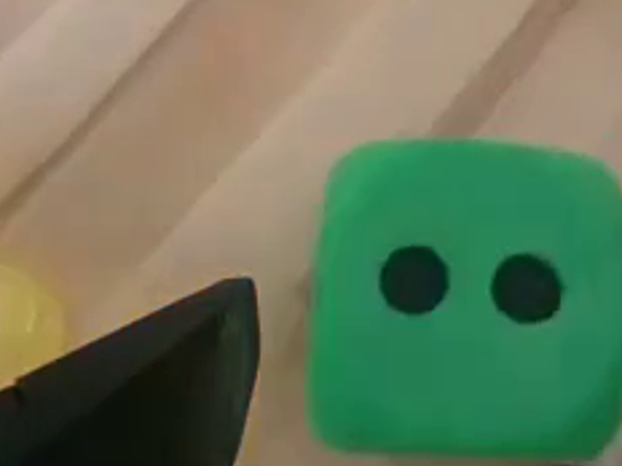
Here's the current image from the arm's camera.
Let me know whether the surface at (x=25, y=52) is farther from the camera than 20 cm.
yep

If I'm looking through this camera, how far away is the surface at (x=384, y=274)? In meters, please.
0.210

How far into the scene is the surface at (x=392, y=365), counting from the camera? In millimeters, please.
206

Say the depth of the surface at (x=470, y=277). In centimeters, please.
20.7

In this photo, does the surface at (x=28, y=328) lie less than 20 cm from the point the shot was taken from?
nope

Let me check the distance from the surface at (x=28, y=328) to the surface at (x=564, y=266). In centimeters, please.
17.6

